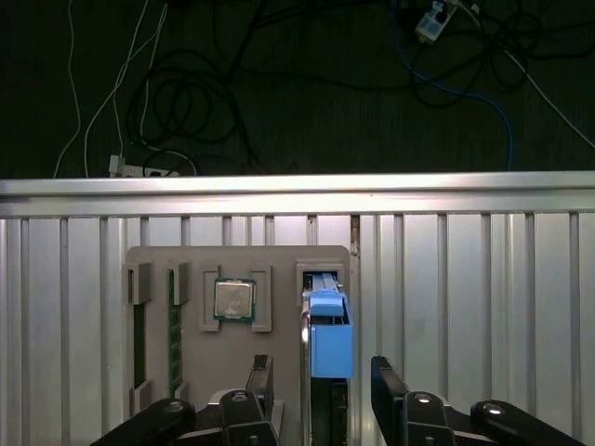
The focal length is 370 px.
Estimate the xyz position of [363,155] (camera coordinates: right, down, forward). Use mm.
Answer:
(208, -230, 1166)

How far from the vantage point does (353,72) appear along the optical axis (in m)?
1.171

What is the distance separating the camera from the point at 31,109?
125.3 centimetres

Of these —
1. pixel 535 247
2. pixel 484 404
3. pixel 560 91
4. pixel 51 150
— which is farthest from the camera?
pixel 51 150

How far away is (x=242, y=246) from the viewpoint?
0.338 metres

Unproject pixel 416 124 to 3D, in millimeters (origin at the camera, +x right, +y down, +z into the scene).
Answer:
(375, -327, 1161)

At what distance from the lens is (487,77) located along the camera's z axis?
45.26 inches

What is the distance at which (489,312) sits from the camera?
336mm

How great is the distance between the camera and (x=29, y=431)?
35.1cm

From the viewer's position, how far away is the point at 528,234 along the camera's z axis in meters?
0.336

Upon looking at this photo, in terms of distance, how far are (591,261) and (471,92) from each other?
3.222 feet

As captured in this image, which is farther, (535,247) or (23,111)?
(23,111)

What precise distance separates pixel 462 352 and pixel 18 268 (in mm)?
430

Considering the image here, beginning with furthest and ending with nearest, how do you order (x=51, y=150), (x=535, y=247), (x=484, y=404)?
(x=51, y=150) → (x=535, y=247) → (x=484, y=404)

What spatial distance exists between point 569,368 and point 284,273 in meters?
0.274

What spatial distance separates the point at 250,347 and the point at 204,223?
0.122 meters

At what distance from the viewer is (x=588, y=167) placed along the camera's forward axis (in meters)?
1.132

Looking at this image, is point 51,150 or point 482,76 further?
point 51,150

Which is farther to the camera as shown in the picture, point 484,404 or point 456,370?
point 456,370

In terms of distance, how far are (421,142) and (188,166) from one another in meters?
0.753

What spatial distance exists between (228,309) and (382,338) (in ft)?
0.472

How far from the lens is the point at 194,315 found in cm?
33.8

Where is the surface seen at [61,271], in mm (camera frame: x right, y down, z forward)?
(-229, 43, 354)
